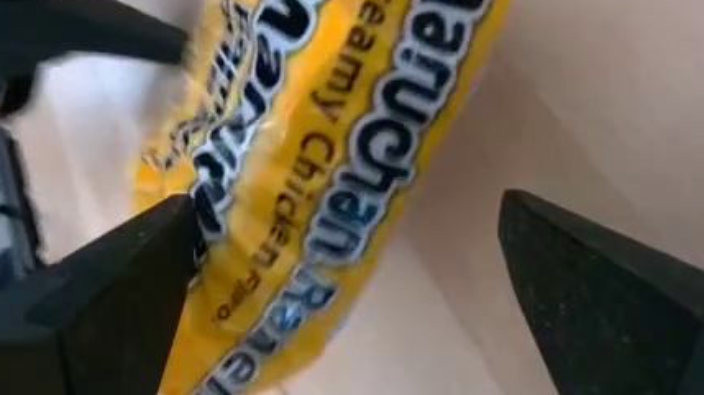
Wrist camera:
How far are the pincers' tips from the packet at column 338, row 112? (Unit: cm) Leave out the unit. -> 2.9
